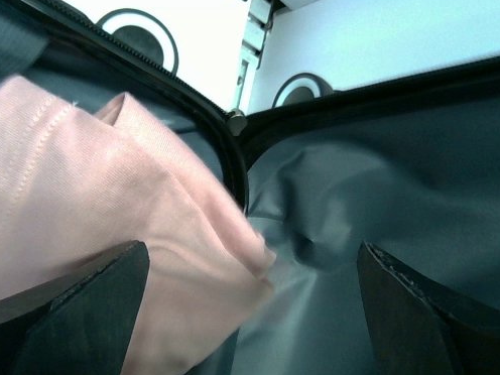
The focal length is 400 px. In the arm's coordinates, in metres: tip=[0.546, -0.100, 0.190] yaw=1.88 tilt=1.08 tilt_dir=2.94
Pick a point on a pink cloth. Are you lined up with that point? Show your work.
Pink cloth: at (51, 182)
Where the gripper would land if lowered vertically: (218, 245)
Error right in the image ≈ -0.062 m
Error up in the image ≈ 0.024 m
Image right, in the arm's axes = (cos(yaw), sin(yaw)) = (cos(1.88), sin(1.88)) = (-0.304, 0.953)
Image up, in the arm's axes = (-sin(yaw), cos(yaw)) = (-0.953, -0.304)
Move = error right * image right + error up * image up = -0.062 * (-0.304, 0.953) + 0.024 * (-0.953, -0.304) = (-0.004, -0.066) m
Goal = tip + move = (0.546, -0.100) + (-0.004, -0.066) = (0.542, -0.166) m
Distance to move = sqrt((-0.004)^2 + (-0.066)^2) = 0.066 m
Lined up (within 0.02 m)? 0.066 >= 0.02, so no
